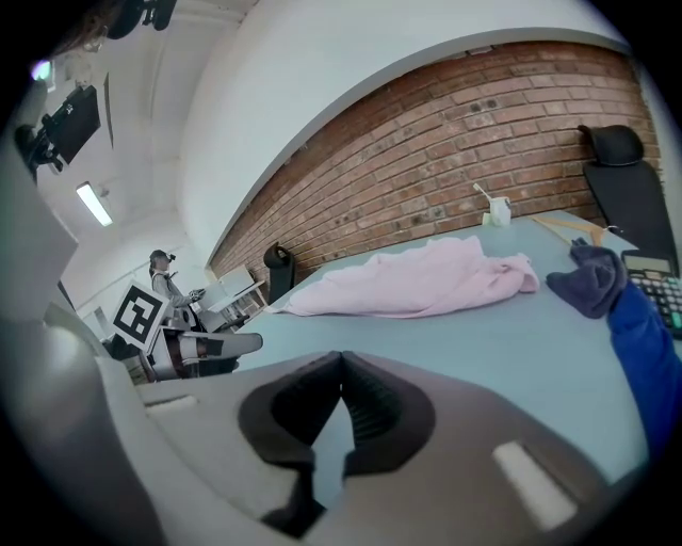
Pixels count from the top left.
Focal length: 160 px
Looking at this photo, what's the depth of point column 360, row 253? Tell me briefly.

Depth: 88.2cm.

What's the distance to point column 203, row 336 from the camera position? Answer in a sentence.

I'd estimate 14.6cm.

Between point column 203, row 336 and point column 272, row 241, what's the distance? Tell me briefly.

About 125.1cm.

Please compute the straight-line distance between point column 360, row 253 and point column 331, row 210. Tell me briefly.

Straight line: 28.6cm.

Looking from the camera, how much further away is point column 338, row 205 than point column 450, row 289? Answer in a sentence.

Depth difference is 54.9cm.

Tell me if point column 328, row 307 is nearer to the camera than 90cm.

yes

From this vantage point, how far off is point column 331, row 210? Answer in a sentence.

Point column 331, row 210 sits about 85.4cm away.

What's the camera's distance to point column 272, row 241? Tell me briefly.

127.2cm.

